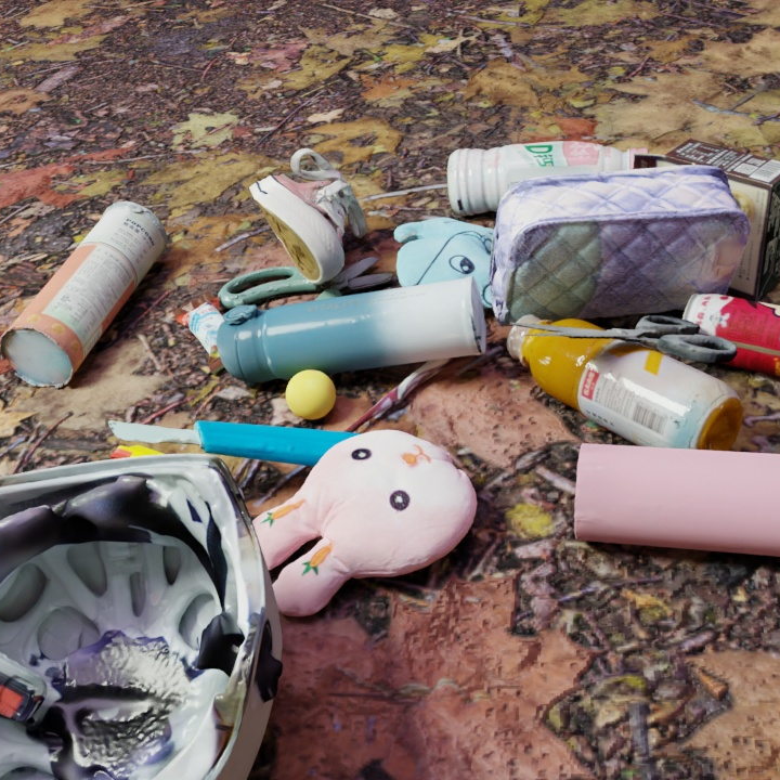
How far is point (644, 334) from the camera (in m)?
0.702
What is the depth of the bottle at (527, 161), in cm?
99.6
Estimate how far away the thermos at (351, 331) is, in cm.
81.9
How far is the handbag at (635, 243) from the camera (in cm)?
80.4
